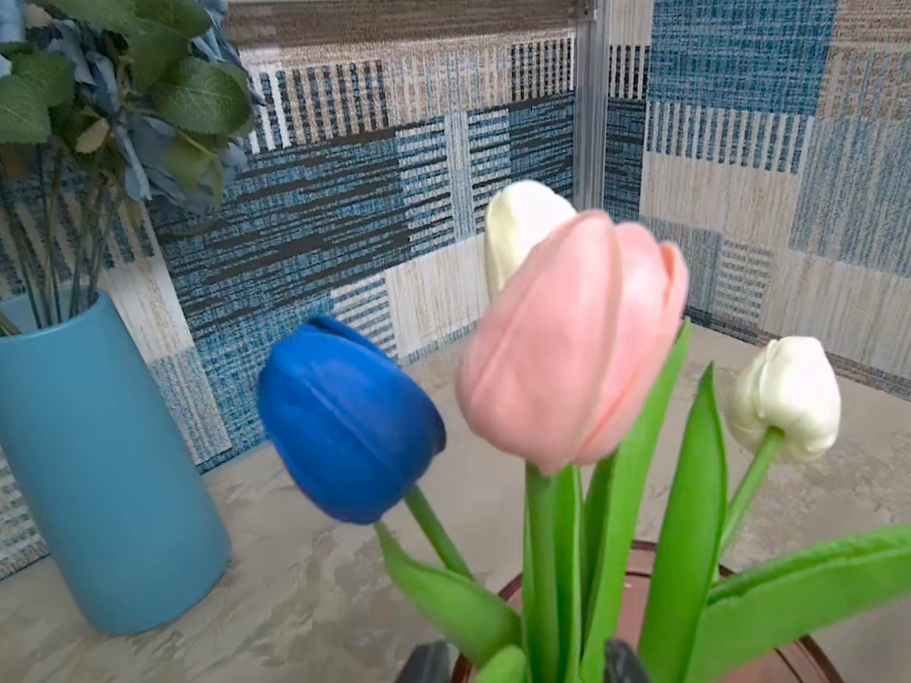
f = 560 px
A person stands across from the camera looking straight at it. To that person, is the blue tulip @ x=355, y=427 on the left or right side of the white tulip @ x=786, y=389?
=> right
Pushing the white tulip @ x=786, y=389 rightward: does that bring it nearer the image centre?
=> no
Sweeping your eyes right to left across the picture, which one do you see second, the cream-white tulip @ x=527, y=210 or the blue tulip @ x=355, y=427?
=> the blue tulip
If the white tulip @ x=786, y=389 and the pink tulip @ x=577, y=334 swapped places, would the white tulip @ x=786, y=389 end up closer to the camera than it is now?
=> yes
